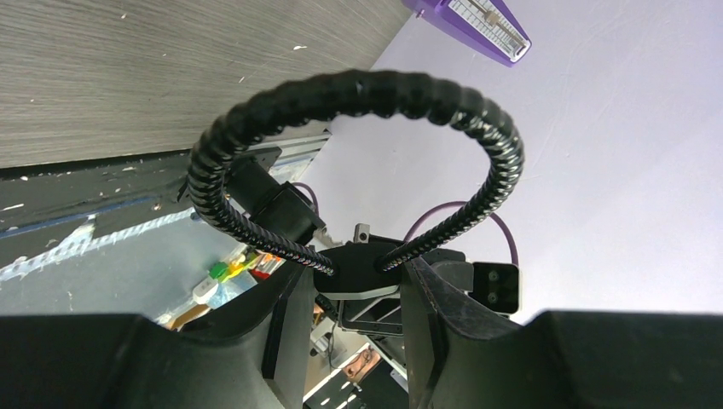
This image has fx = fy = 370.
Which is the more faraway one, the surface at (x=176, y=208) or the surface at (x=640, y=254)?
The surface at (x=640, y=254)
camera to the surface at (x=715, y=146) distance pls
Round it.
24 in
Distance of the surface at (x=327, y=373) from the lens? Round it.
41 in
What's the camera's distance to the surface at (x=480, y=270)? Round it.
12 in
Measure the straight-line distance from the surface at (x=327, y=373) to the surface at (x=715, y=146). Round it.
39 in
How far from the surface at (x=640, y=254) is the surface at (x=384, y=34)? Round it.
25 in
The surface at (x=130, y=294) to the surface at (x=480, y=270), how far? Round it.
21 in
